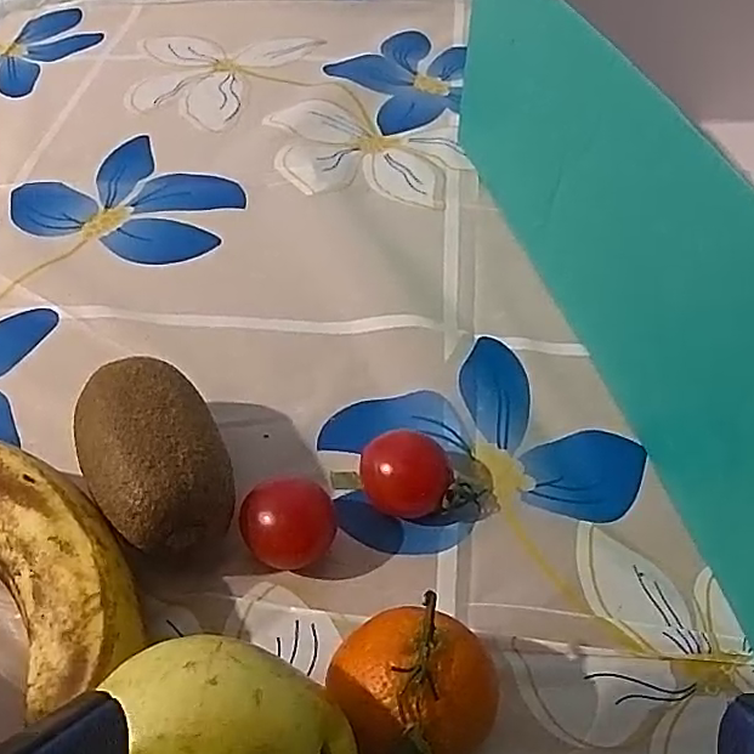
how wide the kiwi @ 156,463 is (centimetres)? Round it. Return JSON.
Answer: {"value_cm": 4}
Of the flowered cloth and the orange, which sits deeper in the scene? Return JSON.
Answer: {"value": "flowered cloth"}
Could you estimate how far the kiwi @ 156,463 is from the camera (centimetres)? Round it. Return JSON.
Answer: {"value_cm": 24}
